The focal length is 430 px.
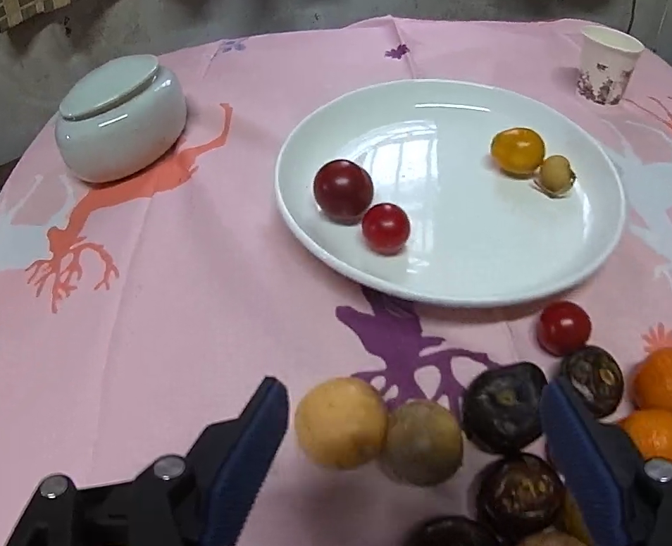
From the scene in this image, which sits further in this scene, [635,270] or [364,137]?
[364,137]

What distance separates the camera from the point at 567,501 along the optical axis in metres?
0.156

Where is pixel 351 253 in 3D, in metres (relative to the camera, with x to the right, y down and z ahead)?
(0.010, -0.012, 0.275)

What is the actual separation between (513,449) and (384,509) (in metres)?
0.069

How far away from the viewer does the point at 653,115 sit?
0.370 m

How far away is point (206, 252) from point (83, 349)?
0.111m

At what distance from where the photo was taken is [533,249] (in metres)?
0.271

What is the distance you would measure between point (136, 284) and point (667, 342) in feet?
1.186

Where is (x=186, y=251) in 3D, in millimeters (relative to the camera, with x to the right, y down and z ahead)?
(-108, -15, 298)

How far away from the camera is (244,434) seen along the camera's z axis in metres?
0.093

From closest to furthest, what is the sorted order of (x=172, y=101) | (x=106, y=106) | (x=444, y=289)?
(x=444, y=289)
(x=106, y=106)
(x=172, y=101)

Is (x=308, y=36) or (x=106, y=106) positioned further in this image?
(x=308, y=36)

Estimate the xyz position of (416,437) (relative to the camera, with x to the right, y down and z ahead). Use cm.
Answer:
(3.4, 7.3, 17.9)

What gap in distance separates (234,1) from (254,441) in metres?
1.037

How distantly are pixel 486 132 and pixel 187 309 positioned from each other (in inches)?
11.16

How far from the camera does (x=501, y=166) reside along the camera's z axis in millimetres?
311

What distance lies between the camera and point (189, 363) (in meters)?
0.244

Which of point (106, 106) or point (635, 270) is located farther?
point (106, 106)

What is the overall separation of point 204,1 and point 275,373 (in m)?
0.958

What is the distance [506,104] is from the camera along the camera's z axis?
35.3 cm

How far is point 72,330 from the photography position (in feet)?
0.862

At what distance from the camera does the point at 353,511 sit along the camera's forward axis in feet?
0.618

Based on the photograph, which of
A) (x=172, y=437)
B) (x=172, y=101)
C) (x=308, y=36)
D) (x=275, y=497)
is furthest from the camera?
(x=308, y=36)
